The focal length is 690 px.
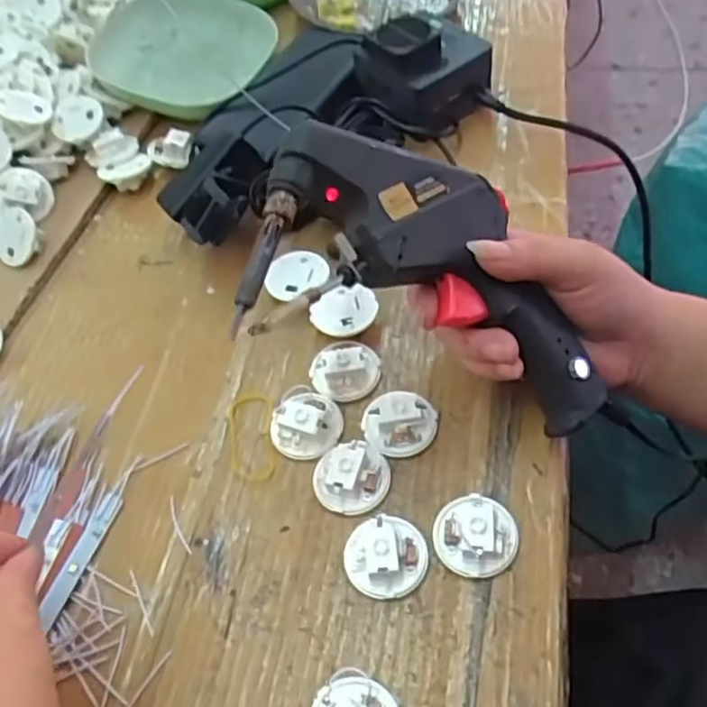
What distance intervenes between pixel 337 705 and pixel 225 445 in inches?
5.78

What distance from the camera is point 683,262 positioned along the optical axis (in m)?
0.704

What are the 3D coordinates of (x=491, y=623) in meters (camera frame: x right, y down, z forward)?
(0.061, 0.120, 0.304)

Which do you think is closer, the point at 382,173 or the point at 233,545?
the point at 382,173

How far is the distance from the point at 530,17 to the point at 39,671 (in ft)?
1.867

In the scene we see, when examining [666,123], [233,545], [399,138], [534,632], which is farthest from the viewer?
[666,123]

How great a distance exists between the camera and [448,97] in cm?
48.5

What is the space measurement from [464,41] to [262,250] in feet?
1.005

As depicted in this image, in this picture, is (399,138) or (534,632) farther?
(399,138)

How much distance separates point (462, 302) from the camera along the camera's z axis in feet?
1.019

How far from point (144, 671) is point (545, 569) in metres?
0.188

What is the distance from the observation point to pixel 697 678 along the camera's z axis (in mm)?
215

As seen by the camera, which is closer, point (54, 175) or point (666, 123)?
point (54, 175)

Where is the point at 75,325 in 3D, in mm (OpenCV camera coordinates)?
(-178, -18, 439)

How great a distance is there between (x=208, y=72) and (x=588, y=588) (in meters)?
0.927

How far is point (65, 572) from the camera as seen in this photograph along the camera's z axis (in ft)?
1.108

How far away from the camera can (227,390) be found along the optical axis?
39.3cm

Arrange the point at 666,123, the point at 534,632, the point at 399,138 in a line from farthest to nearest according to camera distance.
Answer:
the point at 666,123
the point at 399,138
the point at 534,632

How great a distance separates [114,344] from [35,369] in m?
0.049

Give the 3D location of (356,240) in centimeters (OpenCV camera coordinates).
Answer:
(0.1, -4.9, 29.4)

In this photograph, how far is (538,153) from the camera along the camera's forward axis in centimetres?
47.3

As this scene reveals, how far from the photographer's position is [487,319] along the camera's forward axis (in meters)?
0.320

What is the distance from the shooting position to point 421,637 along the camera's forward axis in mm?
304
